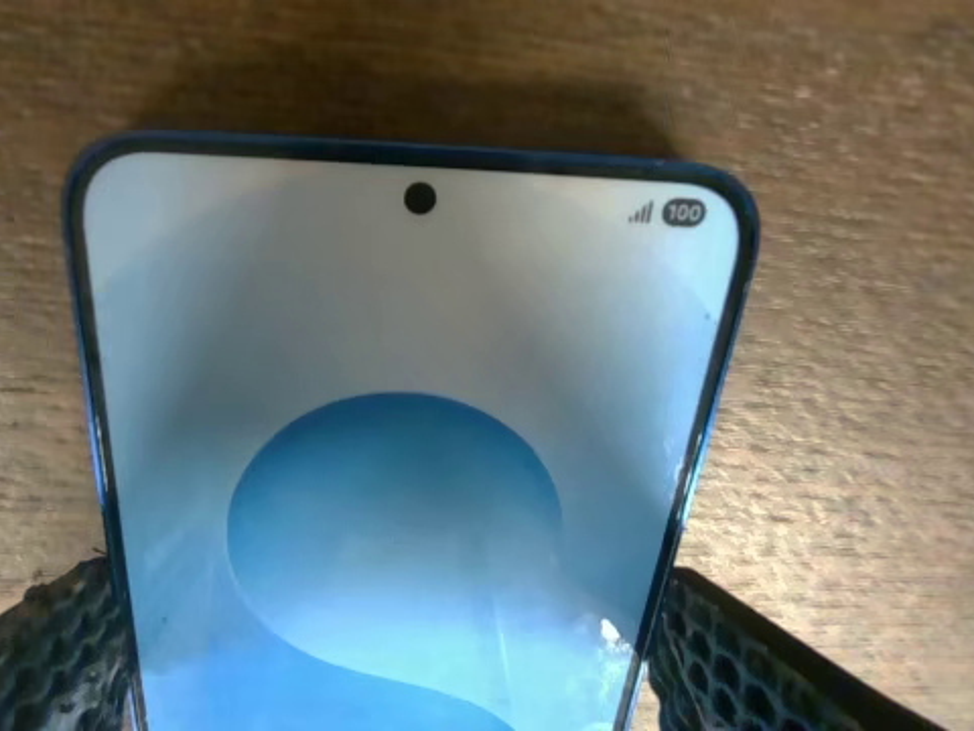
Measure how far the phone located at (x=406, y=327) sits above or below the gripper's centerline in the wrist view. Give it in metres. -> 0.044 m up
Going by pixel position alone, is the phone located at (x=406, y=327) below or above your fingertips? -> above
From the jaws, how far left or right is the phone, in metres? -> 0.001 m right
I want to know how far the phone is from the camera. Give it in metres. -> 0.074 m
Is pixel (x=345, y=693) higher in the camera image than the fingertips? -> no
